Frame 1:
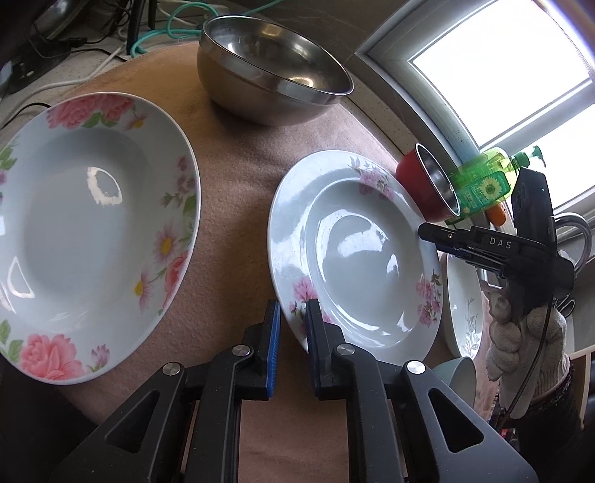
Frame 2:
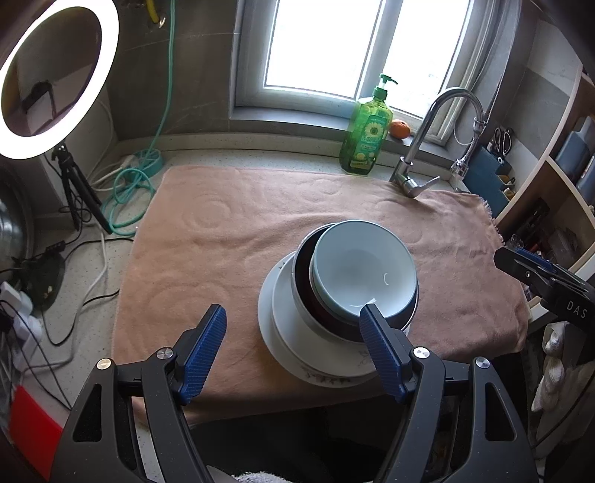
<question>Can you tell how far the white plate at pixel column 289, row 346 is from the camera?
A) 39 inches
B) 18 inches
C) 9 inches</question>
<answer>C)</answer>
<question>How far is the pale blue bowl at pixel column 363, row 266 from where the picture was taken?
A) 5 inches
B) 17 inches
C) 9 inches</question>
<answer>C)</answer>
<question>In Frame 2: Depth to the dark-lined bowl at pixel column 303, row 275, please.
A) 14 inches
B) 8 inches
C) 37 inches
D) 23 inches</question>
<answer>B)</answer>
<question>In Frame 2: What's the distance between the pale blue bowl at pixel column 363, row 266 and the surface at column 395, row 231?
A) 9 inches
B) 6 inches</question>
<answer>A)</answer>
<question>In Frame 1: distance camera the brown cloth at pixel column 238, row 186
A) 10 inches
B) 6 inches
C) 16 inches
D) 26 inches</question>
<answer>B)</answer>
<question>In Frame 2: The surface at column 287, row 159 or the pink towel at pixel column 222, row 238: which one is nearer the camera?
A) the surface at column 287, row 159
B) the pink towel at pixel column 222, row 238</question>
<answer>B)</answer>
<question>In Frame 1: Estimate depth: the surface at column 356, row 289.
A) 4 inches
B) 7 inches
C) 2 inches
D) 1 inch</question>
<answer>B)</answer>
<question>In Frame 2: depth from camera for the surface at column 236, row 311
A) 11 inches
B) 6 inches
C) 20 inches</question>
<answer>A)</answer>
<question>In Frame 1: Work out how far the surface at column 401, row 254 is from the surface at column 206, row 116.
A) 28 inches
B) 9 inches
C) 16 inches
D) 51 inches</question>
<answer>B)</answer>
